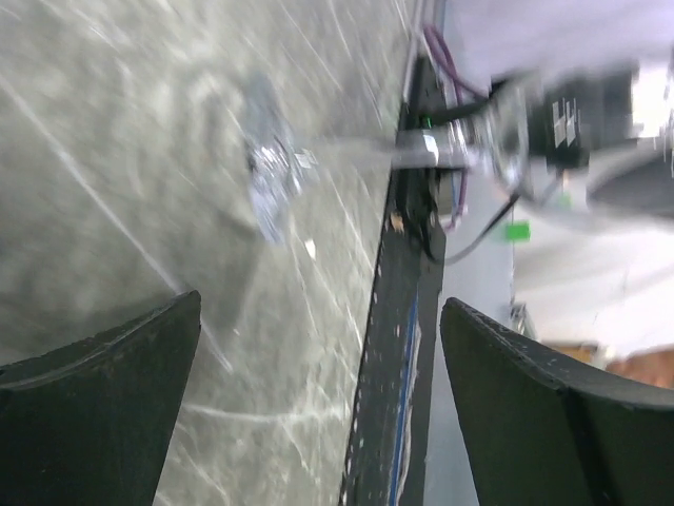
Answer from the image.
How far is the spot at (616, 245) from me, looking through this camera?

about 102.4 centimetres

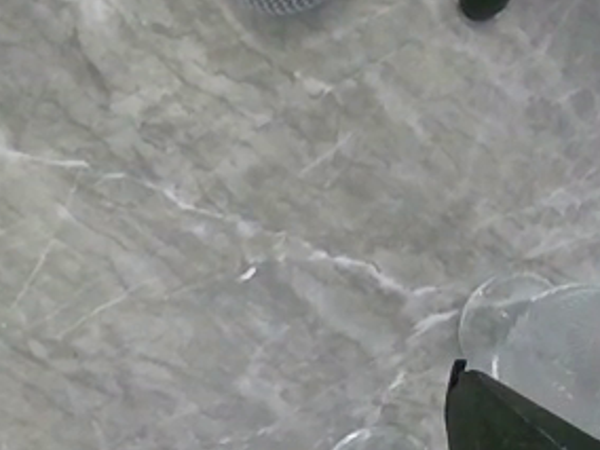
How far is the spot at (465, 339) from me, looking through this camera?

about 39.7 centimetres

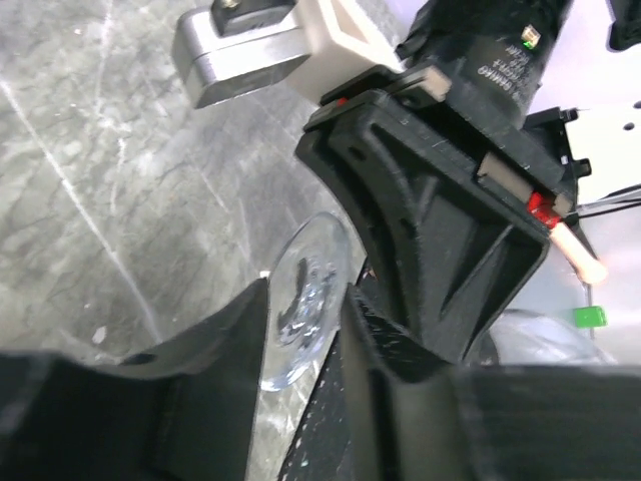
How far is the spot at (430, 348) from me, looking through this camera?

about 16.0 centimetres

